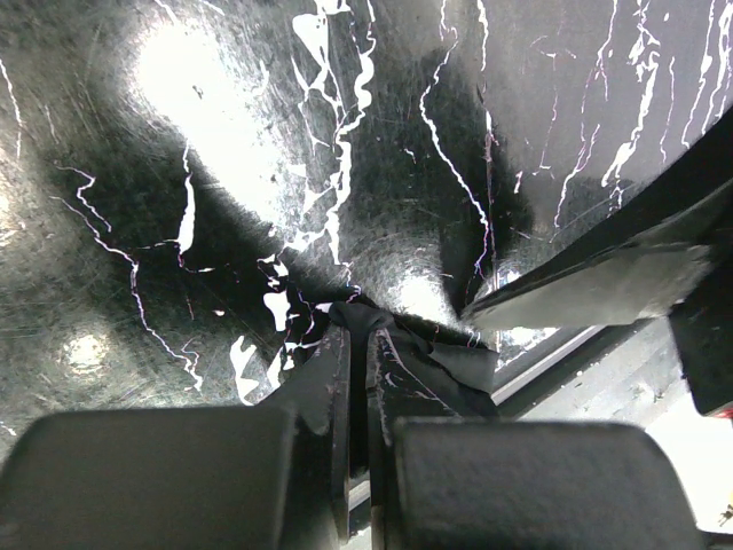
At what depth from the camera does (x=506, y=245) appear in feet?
0.584

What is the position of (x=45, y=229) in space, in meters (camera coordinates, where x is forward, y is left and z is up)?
(0.098, 0.072, 0.011)

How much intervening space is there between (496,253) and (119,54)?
0.138 meters

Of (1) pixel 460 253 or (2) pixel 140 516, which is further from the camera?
(1) pixel 460 253

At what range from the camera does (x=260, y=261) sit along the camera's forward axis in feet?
0.418

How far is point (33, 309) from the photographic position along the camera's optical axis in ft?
0.338

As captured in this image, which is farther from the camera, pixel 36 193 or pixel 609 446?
pixel 36 193

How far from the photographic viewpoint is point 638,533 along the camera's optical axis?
0.030 m

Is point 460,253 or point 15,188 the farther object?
point 460,253

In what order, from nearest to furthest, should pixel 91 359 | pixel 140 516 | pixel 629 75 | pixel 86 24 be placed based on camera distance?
pixel 140 516 < pixel 86 24 < pixel 91 359 < pixel 629 75

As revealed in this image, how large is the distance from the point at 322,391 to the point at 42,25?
0.089 m

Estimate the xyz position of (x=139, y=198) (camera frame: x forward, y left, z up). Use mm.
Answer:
(105, 54, 19)

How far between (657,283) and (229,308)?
0.444 feet

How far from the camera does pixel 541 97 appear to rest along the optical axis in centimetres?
15.5

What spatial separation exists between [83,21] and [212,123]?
0.099 ft

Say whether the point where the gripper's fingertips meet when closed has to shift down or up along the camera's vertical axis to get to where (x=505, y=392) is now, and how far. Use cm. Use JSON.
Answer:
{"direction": "down", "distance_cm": 3.9}

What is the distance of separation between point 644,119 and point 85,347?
0.731ft

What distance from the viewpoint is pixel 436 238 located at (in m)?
0.158

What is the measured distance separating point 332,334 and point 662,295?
0.372 ft

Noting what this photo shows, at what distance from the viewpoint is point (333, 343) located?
124 mm

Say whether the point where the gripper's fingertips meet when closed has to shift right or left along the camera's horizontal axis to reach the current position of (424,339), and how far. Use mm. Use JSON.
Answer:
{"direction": "right", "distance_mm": 24}

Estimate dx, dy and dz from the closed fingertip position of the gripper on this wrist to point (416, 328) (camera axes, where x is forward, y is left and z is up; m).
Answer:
(0.022, -0.020, 0.001)

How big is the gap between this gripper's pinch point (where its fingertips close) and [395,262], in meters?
0.027

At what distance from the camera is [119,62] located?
0.092 meters

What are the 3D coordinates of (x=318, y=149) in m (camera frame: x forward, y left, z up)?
(0.122, 0.013, 0.036)

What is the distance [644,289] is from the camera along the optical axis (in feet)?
0.483

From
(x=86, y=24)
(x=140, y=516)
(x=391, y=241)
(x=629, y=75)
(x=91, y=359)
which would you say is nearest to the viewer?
(x=140, y=516)
